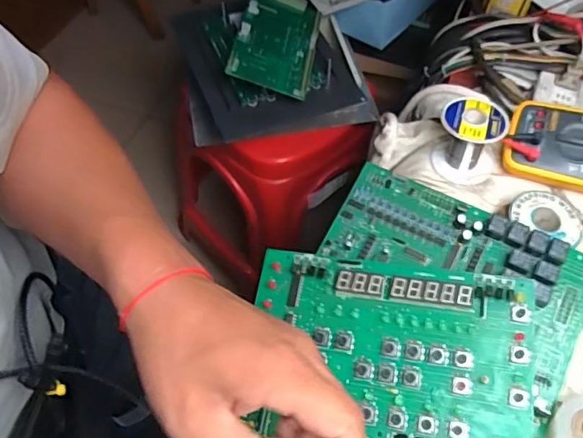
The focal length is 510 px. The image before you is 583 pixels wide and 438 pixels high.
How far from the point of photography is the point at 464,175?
0.525m

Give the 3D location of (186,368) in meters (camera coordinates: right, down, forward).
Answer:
(-0.049, 0.070, 0.248)

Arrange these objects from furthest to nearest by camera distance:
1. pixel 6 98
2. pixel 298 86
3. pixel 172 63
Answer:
1. pixel 172 63
2. pixel 298 86
3. pixel 6 98

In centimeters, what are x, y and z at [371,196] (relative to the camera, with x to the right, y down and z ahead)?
(7.6, -2.1, 48.0)

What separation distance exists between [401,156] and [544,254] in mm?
194

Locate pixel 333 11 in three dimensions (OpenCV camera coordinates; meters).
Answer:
(0.073, -0.353, 0.860)

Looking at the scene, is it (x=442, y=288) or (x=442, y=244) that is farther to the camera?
(x=442, y=244)

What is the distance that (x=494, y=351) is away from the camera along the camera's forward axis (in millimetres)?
376

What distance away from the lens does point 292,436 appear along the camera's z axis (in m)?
0.292

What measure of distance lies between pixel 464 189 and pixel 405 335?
19.3 centimetres

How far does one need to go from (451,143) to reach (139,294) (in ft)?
1.244

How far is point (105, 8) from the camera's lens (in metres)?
1.598

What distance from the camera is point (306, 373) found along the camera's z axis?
246 mm

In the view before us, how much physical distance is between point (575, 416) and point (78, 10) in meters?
1.582

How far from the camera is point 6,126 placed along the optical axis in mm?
339

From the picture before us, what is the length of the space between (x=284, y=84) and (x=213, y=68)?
0.141 m

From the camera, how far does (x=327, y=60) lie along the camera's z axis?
2.602ft

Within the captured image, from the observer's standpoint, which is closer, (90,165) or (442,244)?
(90,165)

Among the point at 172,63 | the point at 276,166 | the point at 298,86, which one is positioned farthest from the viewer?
the point at 172,63

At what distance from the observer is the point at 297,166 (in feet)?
2.749

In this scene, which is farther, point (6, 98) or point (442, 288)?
point (442, 288)

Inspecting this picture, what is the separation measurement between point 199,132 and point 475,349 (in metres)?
0.570

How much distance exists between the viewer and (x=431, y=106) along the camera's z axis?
60.0 cm
